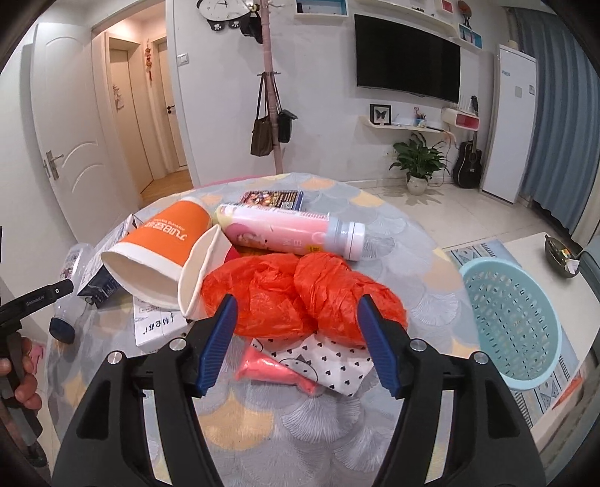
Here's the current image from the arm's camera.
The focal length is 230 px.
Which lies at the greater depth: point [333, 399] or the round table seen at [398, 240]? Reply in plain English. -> Between point [333, 399] and the round table seen at [398, 240], the greater distance from the camera belongs to the round table seen at [398, 240].
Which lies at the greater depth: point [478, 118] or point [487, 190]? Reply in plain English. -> Between point [478, 118] and point [487, 190], the greater distance from the camera belongs to point [487, 190].
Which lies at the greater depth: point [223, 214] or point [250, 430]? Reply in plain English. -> Between point [223, 214] and point [250, 430], the greater distance from the camera belongs to point [223, 214].
